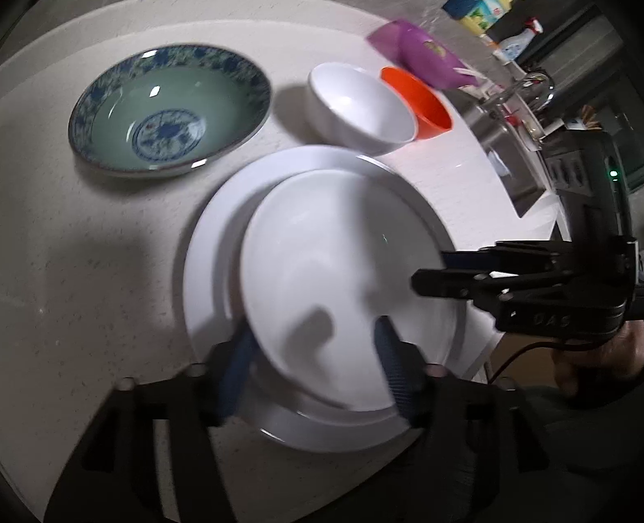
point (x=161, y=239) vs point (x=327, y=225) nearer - point (x=161, y=239)
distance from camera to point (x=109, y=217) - 0.116 m
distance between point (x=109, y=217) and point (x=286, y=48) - 0.289 m
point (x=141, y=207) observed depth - 0.127 m
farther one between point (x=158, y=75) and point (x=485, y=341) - point (x=485, y=341)
